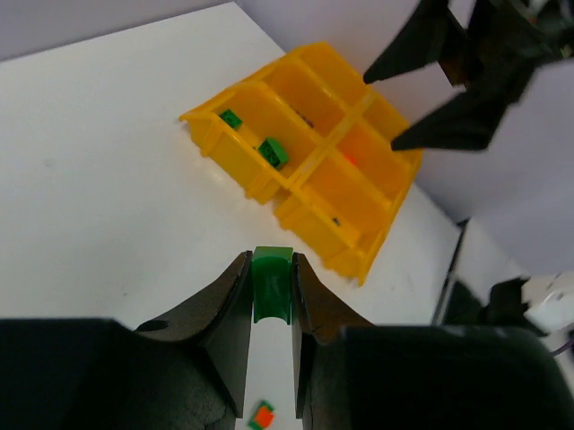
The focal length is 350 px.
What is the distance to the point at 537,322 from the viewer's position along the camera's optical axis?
0.483 metres

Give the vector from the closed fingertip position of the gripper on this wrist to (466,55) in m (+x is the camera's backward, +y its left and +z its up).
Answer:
(-0.156, -0.165, 0.160)

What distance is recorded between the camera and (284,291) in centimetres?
9.8

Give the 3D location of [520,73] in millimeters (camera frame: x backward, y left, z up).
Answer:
(-236, -160, 98)

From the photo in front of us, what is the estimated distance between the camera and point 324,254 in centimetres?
52.9

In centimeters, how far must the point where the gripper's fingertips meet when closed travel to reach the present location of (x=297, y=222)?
36.4

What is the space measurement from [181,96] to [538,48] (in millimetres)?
466

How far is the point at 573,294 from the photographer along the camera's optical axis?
0.448m

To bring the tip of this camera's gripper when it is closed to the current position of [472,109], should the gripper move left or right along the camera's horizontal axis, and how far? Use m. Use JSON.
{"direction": "right", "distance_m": 0.152}

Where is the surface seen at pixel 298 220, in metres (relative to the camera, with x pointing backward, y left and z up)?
(-0.507, -0.018, -0.005)

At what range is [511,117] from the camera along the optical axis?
637mm

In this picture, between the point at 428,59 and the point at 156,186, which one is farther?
the point at 156,186

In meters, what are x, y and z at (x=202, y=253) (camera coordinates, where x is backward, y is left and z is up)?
(-0.449, 0.107, -0.046)

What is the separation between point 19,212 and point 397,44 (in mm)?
420

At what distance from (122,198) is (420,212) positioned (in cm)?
56.2

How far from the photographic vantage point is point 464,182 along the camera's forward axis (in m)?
0.753

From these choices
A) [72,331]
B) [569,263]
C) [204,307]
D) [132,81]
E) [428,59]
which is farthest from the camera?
[569,263]

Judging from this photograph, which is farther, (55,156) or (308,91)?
(308,91)

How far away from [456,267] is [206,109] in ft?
1.797

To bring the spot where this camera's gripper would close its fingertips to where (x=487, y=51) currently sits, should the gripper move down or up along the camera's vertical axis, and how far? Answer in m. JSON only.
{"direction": "up", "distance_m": 0.151}

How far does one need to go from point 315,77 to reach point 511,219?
0.521 metres

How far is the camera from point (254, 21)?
2.422 ft

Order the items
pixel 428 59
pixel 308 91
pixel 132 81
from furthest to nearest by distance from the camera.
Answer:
pixel 308 91
pixel 132 81
pixel 428 59

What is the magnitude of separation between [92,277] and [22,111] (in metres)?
0.223

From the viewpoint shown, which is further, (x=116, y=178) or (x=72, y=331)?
(x=116, y=178)

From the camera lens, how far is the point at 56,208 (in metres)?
0.387

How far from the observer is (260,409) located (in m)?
0.078
